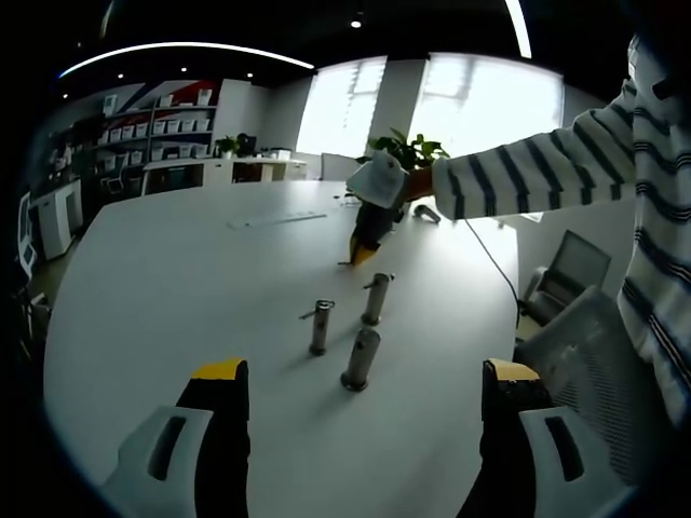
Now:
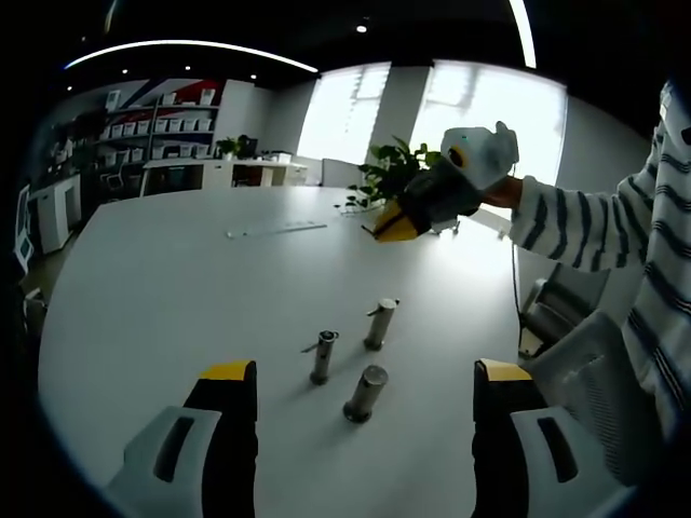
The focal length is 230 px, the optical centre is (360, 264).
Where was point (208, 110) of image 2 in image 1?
[206, 110]
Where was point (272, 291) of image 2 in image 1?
[273, 274]
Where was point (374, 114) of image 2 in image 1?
[371, 108]
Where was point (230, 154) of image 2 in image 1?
[229, 153]
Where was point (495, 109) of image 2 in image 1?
[492, 100]
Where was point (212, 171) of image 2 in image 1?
[212, 169]
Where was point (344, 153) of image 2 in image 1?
[343, 147]
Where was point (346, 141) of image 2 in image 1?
[344, 136]
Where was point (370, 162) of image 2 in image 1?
[368, 154]
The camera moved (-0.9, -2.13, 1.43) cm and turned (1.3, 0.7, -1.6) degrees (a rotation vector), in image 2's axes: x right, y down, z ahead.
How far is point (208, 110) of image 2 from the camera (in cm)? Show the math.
Same point in image 1: (206, 110)
Lens distortion: too large to triangulate
Depth by eye: about 311.9 cm
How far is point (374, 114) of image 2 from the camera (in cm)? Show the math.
Same point in image 1: (371, 108)
Lens distortion: too large to triangulate
Depth by eye: about 279.8 cm
